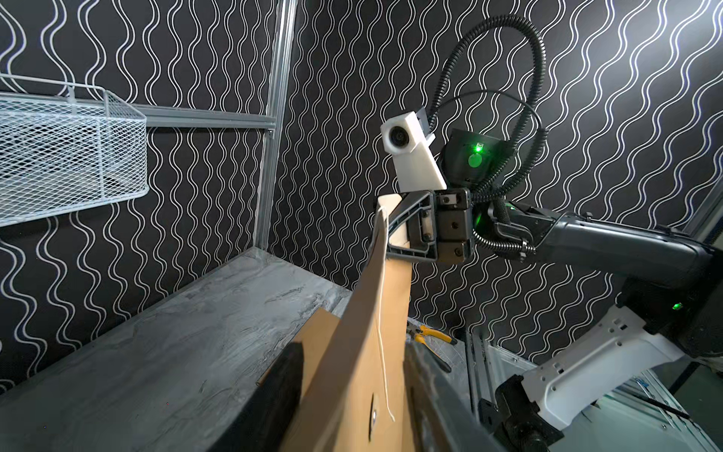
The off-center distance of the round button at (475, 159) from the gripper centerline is 126 millimetres to the right.
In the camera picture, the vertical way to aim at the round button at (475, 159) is up.
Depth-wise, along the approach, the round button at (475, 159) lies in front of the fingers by 199 millimetres.
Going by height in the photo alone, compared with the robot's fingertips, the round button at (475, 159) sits higher.
